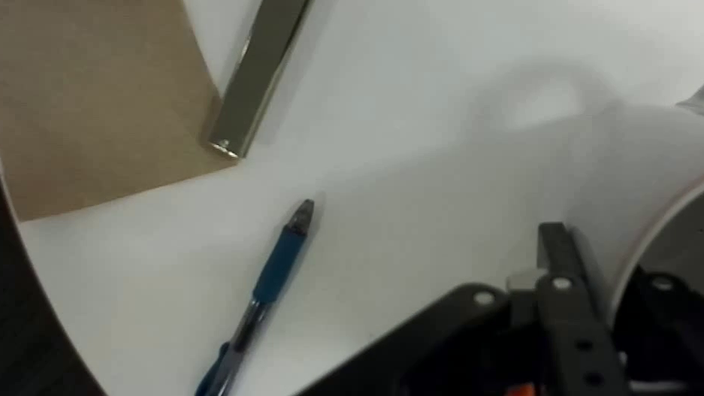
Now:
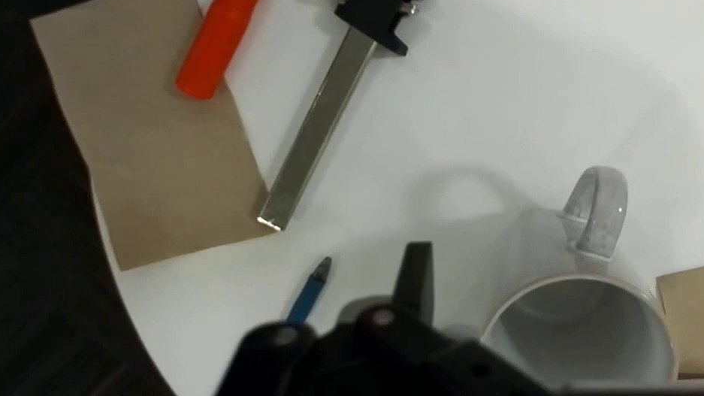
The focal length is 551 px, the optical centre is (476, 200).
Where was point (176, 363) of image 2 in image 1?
[108, 355]
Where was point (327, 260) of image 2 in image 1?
[308, 204]
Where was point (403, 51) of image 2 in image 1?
out of view
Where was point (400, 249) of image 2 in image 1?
[412, 186]
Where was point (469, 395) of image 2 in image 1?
on the gripper
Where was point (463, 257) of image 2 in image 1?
[501, 197]
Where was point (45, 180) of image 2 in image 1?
hidden
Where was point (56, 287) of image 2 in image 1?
hidden
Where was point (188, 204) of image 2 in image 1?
[111, 124]
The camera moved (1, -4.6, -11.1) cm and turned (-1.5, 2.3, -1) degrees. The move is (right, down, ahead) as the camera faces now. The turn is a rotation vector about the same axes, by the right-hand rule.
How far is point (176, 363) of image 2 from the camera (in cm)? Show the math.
Match in image 1: (108, 355)
Lens distortion: small
Without the rotation = (108, 355) rotated by (1.5, -2.3, 1) degrees = (75, 337)
Parallax in x = 75 - 176 = -101 px
Pixels from centre = 75 - 476 = -401 px
Depth = (focal length * move right - pixels from centre * move ahead) / parallax = (551 * 1 - (-401) * (-11.1)) / (-101) = (551 - 4451.1) / (-101) = -3900.1 / (-101) = 38.6 cm
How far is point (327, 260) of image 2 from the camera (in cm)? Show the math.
Match in image 1: (308, 204)
Lens distortion: small
Without the rotation = (308, 204) rotated by (1.5, -2.3, 1) degrees = (284, 186)
Parallax in y = 186 - 260 = -74 px
Pixels from centre = 186 - 200 = -14 px
Depth = (focal length * move down - pixels from centre * move ahead) / parallax = (551 * (-4.6) - (-14) * (-11.1)) / (-74) = (-2534.6 - 155.4) / (-74) = -2690 / (-74) = 36.4 cm
